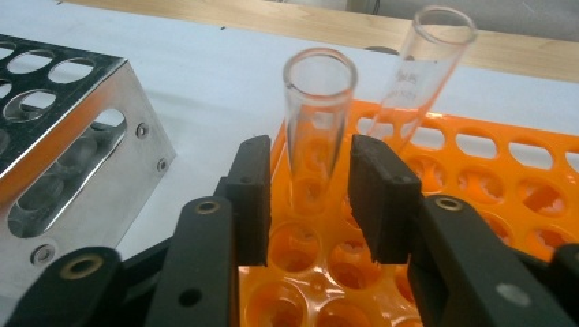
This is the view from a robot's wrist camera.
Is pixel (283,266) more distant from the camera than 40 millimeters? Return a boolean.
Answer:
true
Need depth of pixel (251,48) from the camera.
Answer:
265 millimeters
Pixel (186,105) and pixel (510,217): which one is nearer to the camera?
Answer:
pixel (510,217)
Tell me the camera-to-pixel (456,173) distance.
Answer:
124 millimeters
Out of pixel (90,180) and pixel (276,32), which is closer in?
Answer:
pixel (90,180)
